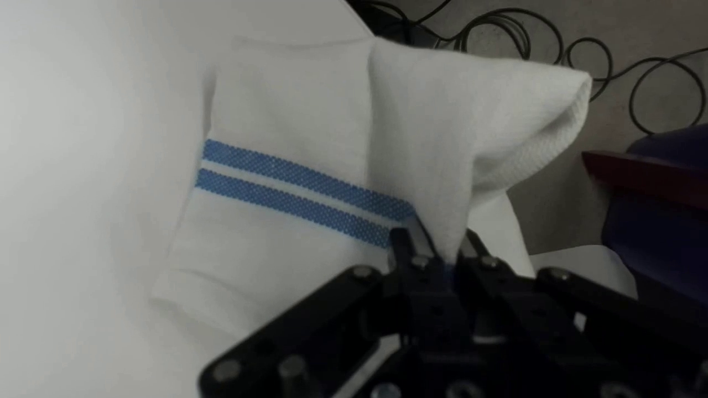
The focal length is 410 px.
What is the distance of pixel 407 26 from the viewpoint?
33.70 inches

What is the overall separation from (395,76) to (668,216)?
70.4 centimetres

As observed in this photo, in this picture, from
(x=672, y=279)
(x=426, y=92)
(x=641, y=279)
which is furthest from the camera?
(x=641, y=279)

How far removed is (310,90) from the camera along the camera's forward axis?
184 mm

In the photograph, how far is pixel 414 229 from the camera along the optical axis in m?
0.160

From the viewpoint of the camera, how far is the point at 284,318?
10.2cm

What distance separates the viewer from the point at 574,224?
0.890 m

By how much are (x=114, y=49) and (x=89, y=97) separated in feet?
0.095

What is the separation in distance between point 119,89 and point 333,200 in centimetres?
13.2

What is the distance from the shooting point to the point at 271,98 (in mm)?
187

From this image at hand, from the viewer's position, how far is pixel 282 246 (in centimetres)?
19.0

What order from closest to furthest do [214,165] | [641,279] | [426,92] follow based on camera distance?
[426,92] < [214,165] < [641,279]

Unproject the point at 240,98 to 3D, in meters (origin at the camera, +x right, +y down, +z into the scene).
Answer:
(-0.054, -0.048, 0.190)

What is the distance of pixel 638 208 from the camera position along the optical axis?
737 mm

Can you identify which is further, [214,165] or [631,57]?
[631,57]

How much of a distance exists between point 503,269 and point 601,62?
93.1cm

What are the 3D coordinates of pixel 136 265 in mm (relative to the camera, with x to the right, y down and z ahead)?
(-120, 35, 223)

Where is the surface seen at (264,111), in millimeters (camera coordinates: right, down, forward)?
(-43, -41, 188)

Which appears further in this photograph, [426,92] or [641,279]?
[641,279]

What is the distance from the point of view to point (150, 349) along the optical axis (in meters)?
0.228

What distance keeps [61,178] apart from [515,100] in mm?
230

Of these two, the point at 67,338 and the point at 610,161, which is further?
the point at 610,161

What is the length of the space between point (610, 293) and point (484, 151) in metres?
0.059
